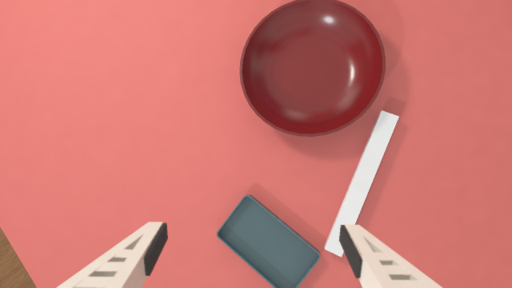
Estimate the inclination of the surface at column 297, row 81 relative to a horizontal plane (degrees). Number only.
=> 0
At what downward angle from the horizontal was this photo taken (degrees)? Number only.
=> 77
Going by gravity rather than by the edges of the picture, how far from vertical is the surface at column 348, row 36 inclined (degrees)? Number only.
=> 53
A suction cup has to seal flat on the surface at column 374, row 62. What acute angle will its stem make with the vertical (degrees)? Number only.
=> 51
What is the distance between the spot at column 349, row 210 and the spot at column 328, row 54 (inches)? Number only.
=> 7
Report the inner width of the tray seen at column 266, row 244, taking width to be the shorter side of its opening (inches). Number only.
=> 2
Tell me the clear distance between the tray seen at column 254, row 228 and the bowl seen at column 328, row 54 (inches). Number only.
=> 3
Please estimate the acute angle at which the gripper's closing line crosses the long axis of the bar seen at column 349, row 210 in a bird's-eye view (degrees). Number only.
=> 67
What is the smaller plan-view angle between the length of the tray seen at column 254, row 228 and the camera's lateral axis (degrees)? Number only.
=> 38
